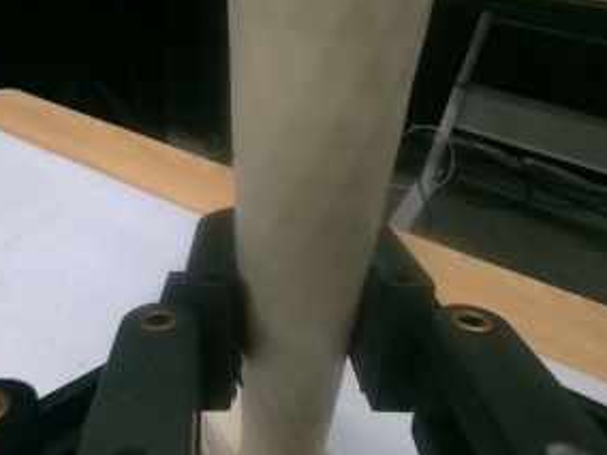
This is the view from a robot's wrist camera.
depth of the point at (101, 270)
A rough figure will do.
Answer:
1 foot
I want to know how far the point at (456, 112) is from the camera. A rough figure will do.
Answer:
5 feet
Depth of the point at (561, 129) from the viewer? A rough figure will do.
Answer:
5 feet
At what distance from the camera does the point at (543, 18) appear? A rough figure will do.
Answer:
3 feet
How far from the camera would you say the point at (514, 58) is? A rough figure will do.
Answer:
4 feet
I need to know which of the point at (26, 372) and the point at (443, 214) is farther from the camera.
Answer:
the point at (443, 214)
